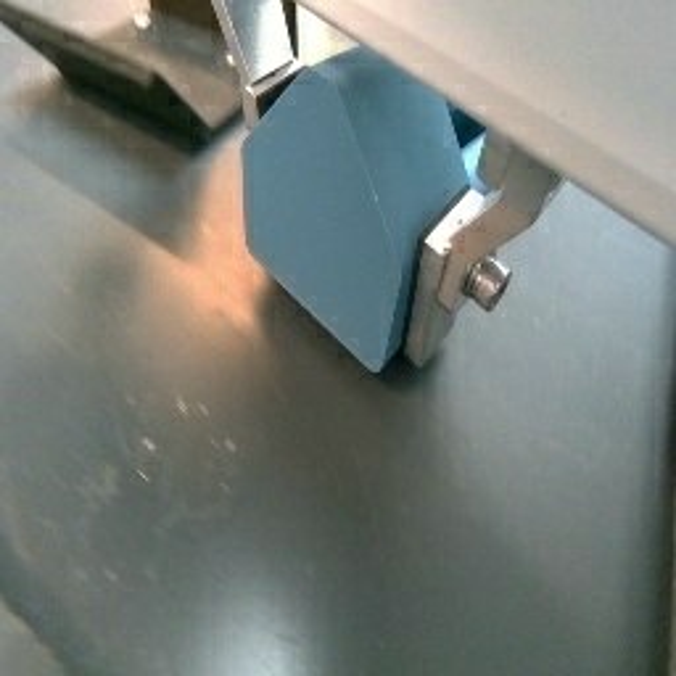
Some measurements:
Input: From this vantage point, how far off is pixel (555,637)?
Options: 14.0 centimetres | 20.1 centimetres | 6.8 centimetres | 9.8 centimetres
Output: 9.8 centimetres
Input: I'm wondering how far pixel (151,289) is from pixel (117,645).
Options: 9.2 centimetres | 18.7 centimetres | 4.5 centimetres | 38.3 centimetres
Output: 9.2 centimetres
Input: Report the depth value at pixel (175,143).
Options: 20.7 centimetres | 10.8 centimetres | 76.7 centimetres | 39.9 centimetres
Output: 20.7 centimetres
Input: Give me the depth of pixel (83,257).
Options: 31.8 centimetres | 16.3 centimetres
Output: 16.3 centimetres
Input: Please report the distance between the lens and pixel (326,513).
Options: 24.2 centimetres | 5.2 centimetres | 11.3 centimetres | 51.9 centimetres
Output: 11.3 centimetres
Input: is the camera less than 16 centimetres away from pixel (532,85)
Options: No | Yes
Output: Yes
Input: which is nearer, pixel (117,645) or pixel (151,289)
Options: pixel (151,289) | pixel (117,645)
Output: pixel (117,645)
